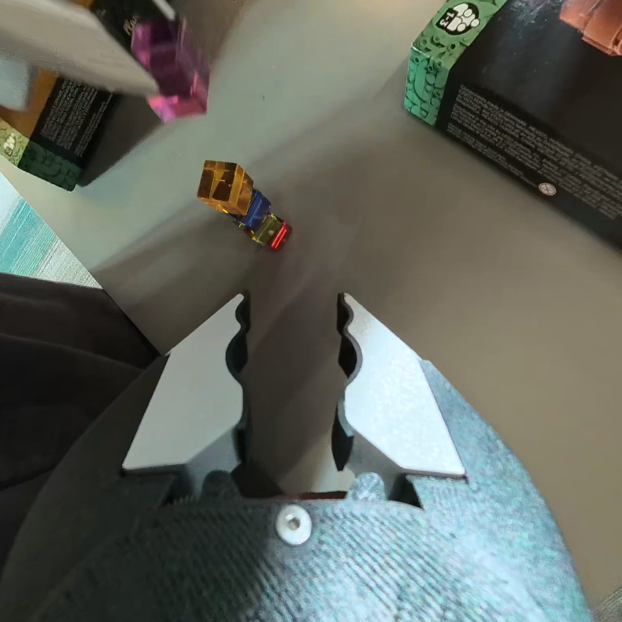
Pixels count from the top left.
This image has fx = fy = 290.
i need the depth for the spot at (576,154)
a: 18.1 cm
b: 31.8 cm
c: 10.3 cm
a
For this photo, is the spot at (519,317) or the spot at (391,334) closer to the camera?
a: the spot at (519,317)
b: the spot at (391,334)
b
Which object lies further away from the lens, the spot at (406,0) or the spot at (119,149)?
a: the spot at (406,0)
b: the spot at (119,149)
b
What is the true 3D distance from the spot at (406,0) to the spot at (119,149)?
a: 92.6 cm
b: 31.5 cm
c: 54.0 cm
b
Give the depth of the spot at (121,296) relative to the camera.
a: 47.9 cm
b: 31.9 cm
b
Check whether the distance from the camera to the spot at (127,438) exceeds 3 cm.
a: No
b: Yes
b
How far from the spot at (519,317) is the spot at (391,334)?
a: 9.5 cm
b: 17.6 cm
b
